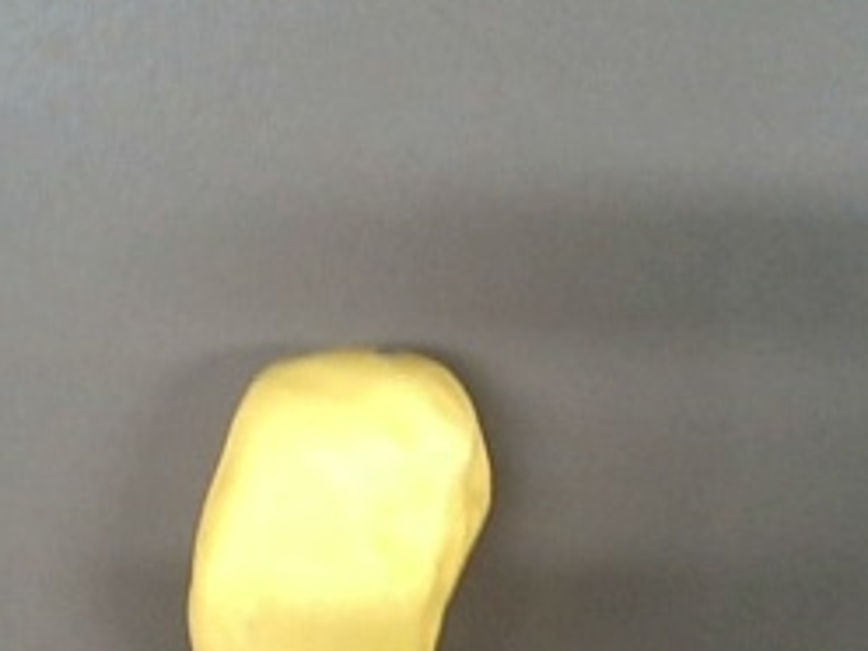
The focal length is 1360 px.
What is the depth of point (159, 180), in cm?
30.4
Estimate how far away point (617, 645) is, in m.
0.33
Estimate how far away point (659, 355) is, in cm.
31.2
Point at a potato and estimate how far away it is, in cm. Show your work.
Pixel: (337, 547)
Edge pixels: (203, 504), (455, 588)
Size in pixels = sqrt((455 - 203)**2 + (588 - 504)**2) = 266 px
Physical size ~ 5.6 cm
Distance = focal length * physical size / size in pixels = 1360 * 5.6 / 266 = 28.6 cm
